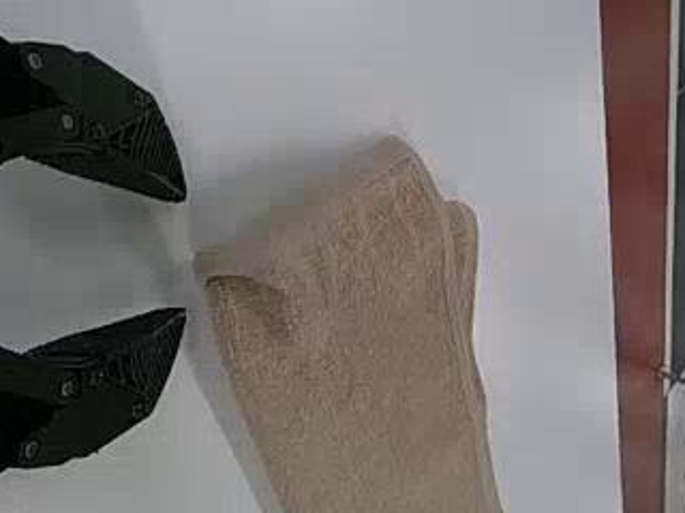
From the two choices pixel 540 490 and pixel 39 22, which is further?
pixel 540 490

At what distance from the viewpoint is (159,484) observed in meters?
0.224

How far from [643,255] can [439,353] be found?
9.015ft

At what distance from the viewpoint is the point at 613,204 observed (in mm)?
2209

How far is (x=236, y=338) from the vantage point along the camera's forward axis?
216mm

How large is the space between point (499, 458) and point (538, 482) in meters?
0.094

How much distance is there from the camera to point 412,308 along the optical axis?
11.08 inches

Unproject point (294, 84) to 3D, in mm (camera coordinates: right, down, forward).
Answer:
(-23, -84, 225)

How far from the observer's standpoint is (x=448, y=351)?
12.32 inches

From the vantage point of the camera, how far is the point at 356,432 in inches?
10.79

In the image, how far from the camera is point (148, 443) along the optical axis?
0.217m

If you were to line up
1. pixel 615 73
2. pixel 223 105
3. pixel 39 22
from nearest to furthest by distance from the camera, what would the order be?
pixel 39 22 → pixel 223 105 → pixel 615 73

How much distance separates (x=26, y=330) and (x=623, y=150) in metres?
2.538

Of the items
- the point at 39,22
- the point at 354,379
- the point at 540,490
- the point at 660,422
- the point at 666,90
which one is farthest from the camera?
the point at 660,422

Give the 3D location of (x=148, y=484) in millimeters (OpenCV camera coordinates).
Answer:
(-92, 109, 221)

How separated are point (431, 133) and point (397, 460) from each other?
0.211 meters

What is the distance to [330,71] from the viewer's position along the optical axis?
23.6cm

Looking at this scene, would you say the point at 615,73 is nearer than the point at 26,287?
No

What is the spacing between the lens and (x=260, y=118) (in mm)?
218

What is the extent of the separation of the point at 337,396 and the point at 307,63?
6.97 inches

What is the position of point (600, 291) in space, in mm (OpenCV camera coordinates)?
(263, 36, 467)

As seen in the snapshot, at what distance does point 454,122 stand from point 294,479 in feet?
0.769

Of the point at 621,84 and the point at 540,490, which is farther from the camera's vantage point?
the point at 621,84
